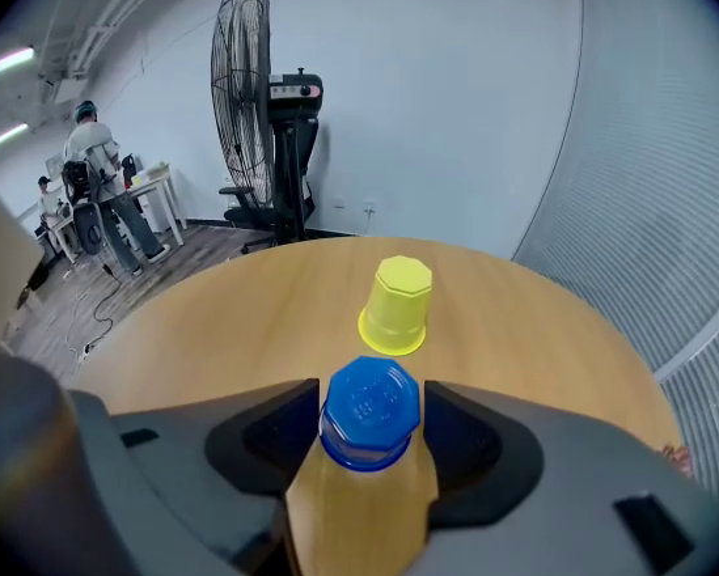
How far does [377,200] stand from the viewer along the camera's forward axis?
1488mm

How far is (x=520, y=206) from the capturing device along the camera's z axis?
1.05 meters

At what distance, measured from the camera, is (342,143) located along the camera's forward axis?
1247 millimetres

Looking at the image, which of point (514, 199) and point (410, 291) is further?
point (514, 199)

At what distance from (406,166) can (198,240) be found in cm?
222.1

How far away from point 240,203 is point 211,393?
1.29 meters

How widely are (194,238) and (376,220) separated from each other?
2.02m

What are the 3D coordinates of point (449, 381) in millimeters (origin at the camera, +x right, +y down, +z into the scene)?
(84, 88, 166)

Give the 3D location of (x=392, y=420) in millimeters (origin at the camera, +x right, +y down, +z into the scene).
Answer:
(14, 60, 79)

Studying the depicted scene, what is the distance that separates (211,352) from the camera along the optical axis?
0.17 metres

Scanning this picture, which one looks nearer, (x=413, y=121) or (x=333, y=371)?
(x=333, y=371)

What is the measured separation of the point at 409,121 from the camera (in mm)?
1018

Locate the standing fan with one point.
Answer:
(246, 87)

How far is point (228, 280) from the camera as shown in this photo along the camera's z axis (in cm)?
25.6

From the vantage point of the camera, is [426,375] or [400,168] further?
[400,168]

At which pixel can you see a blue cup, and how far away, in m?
(369, 402), 0.085 m

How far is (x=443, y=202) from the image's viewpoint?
1323 millimetres

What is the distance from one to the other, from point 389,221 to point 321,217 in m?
0.62

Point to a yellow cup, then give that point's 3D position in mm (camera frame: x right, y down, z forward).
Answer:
[397,308], at (30, 16, 156)

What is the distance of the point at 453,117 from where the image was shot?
902 millimetres
